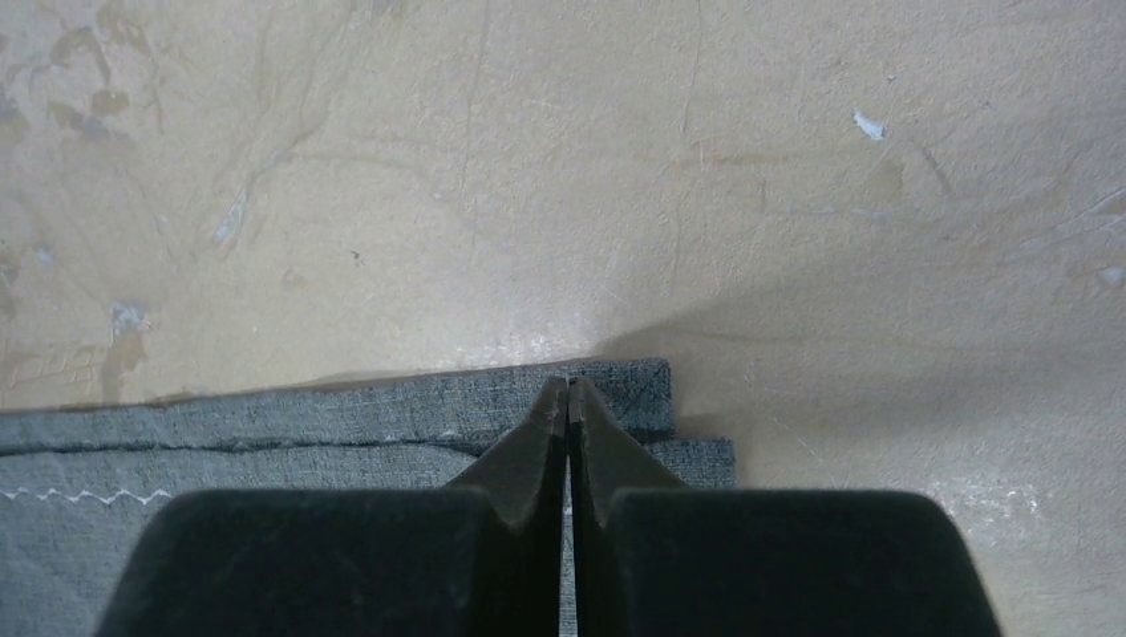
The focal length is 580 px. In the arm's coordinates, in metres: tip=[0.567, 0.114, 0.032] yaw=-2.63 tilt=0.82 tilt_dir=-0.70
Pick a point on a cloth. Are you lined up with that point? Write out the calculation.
Cloth: at (96, 465)
Where the gripper would land, going straight down: (584, 376)
Error right in the picture ≈ -0.211 m
Error up in the picture ≈ -0.053 m
Picture right, in the arm's axes = (cos(yaw), sin(yaw)) = (cos(-2.63), sin(-2.63)) = (-0.872, -0.490)
Picture up, in the arm's axes = (-sin(yaw), cos(yaw)) = (0.490, -0.872)
Move = error right * picture right + error up * picture up = -0.211 * (-0.872, -0.490) + (-0.053) * (0.490, -0.872) = (0.158, 0.150) m
New position = tip + move = (0.567, 0.114) + (0.158, 0.150) = (0.725, 0.264) m
Distance to move = sqrt(0.158^2 + 0.150^2) = 0.218 m
Lined up (within 0.02 m)? 0.218 >= 0.02, so no
